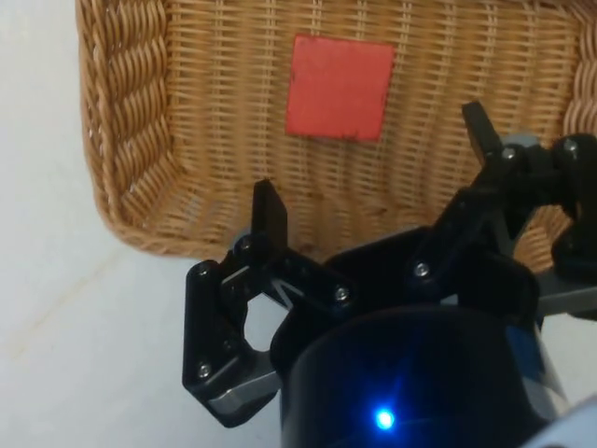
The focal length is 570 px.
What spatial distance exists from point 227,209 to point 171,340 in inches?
5.10

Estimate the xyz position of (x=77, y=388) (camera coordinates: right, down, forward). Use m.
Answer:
(-0.177, 0.123, 0.455)

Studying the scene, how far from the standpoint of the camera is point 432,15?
0.32 metres

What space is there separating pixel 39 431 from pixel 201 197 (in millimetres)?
266

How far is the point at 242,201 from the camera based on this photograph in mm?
366

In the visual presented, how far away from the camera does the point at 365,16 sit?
32.6 cm

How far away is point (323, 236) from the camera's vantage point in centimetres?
34.7

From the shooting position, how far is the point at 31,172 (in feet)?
1.27

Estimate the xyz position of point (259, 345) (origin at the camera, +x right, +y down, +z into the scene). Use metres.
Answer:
(-0.031, 0.084, 0.427)

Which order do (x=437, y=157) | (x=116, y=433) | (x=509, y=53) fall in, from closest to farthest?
1. (x=509, y=53)
2. (x=437, y=157)
3. (x=116, y=433)

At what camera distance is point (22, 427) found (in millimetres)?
475

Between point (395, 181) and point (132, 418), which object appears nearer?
point (395, 181)

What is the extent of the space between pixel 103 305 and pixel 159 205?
11.7 cm

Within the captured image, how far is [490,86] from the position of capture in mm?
335

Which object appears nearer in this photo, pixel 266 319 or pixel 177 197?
pixel 177 197

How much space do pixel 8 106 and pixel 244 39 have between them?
0.16m

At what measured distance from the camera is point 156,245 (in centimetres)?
33.8

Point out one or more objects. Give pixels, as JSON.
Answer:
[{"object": "cube", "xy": [339, 88]}]
